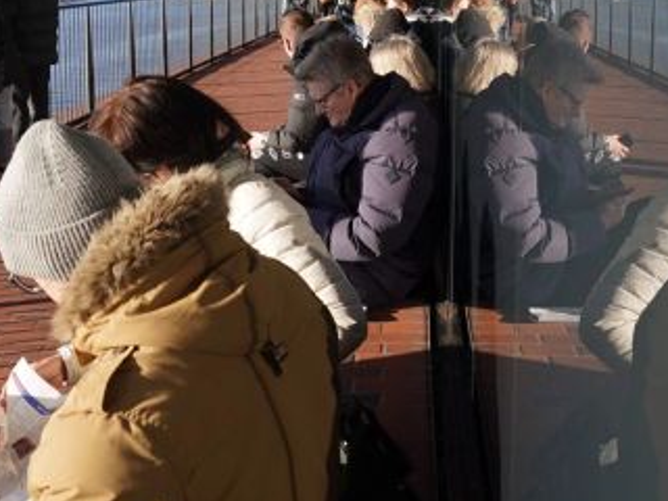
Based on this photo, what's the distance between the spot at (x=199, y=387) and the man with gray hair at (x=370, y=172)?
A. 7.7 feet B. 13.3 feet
A. 7.7 feet

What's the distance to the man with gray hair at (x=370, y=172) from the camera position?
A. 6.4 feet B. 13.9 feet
B. 13.9 feet

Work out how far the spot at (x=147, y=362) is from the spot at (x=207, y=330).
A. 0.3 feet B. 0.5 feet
A. 0.3 feet

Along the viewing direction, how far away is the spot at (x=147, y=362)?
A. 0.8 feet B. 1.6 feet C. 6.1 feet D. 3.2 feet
C. 6.1 feet

